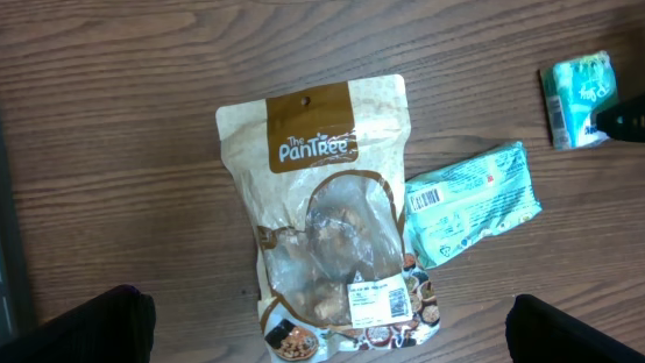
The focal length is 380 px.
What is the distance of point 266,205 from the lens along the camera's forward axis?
0.296 metres

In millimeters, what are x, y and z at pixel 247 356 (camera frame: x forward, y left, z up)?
(336, 66, -155)

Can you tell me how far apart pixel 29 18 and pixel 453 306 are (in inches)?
17.05

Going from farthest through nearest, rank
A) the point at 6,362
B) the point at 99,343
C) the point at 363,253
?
the point at 363,253 > the point at 99,343 > the point at 6,362

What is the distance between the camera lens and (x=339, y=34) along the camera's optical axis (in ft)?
1.047

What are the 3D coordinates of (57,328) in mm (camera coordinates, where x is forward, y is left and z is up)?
(70, 49, -27)

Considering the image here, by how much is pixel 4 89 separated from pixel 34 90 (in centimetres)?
2.2

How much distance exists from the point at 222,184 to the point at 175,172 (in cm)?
4.0

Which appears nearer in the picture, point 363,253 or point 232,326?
point 363,253

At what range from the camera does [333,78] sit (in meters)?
0.322

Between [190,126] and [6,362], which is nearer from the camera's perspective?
[6,362]

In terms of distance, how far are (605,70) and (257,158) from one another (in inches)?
11.90

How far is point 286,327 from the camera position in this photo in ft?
1.025

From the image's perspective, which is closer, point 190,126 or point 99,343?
point 99,343

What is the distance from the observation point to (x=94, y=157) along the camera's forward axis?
1.017 ft

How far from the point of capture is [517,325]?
91mm

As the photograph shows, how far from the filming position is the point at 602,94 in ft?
1.034

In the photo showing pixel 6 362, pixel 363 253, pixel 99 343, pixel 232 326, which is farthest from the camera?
pixel 232 326

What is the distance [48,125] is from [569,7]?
46.2cm

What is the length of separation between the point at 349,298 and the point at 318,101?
158 millimetres

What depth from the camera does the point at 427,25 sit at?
0.325 meters

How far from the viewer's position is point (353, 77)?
323 millimetres

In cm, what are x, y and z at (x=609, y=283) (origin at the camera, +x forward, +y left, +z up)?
(36.4, -28.1, -10.0)
